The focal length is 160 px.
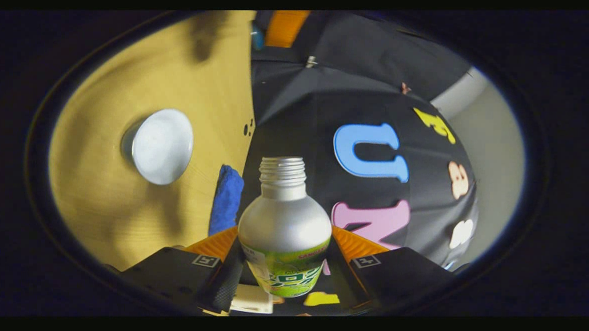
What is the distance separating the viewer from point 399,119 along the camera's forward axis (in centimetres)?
57.0

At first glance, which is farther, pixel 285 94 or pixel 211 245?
pixel 285 94

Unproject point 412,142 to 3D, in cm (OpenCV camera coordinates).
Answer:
(52.0, -11.5, 54.4)

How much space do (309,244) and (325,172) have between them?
505 millimetres

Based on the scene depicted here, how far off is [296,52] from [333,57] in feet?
0.55

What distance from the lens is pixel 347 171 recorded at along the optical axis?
555mm

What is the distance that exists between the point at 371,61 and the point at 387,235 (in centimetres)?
79.5

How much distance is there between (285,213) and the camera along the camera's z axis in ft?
0.28

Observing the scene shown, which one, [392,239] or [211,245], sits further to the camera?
[392,239]

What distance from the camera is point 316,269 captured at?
0.09 m

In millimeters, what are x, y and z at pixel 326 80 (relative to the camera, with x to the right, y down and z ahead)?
(131, -387, 544)

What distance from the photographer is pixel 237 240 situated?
99 mm

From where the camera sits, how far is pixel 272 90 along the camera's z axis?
59.4cm

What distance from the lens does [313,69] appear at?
0.54m

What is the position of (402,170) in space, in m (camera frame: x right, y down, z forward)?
(0.434, 0.022, 0.530)

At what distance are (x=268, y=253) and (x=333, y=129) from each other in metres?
0.57

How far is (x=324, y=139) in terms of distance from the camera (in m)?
0.58

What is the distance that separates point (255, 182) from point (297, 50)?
67.2cm

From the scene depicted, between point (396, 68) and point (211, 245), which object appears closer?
point (211, 245)

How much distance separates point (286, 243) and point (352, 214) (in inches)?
19.24

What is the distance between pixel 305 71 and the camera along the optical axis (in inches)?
21.66
